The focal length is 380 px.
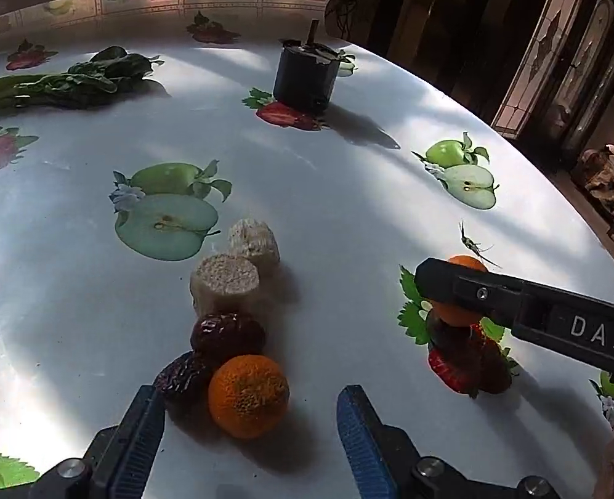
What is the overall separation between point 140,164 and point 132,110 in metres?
0.090

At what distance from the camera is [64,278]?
0.532 ft

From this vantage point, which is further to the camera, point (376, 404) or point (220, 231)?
point (220, 231)

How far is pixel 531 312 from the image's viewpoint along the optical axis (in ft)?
0.337

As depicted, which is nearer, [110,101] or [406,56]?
[110,101]

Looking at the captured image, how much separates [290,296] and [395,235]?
0.096m

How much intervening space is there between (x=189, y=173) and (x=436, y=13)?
1203 millimetres

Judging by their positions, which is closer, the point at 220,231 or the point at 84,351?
the point at 84,351

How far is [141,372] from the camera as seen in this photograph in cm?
14.3

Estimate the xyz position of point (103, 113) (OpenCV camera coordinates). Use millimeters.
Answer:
(-170, -124, 280)

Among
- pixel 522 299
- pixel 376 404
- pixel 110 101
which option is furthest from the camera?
pixel 110 101

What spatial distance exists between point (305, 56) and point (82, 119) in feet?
0.671

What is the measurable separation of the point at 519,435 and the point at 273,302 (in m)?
0.156

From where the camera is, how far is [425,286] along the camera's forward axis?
0.168 meters

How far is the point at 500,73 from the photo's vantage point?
6.386ft

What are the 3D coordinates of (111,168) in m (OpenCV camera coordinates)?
(-0.130, -0.059, 0.230)

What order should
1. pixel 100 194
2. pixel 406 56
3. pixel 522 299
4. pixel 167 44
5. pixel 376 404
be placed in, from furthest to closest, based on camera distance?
1. pixel 406 56
2. pixel 167 44
3. pixel 100 194
4. pixel 376 404
5. pixel 522 299

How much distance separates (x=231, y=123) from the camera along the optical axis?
30.4 cm

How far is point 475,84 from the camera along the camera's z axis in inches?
54.50

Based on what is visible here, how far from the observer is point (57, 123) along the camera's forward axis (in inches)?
10.14

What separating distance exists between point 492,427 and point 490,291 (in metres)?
0.086

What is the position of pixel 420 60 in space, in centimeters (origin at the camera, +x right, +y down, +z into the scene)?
(41.2, -65.9, 116.4)

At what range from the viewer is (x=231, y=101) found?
335mm
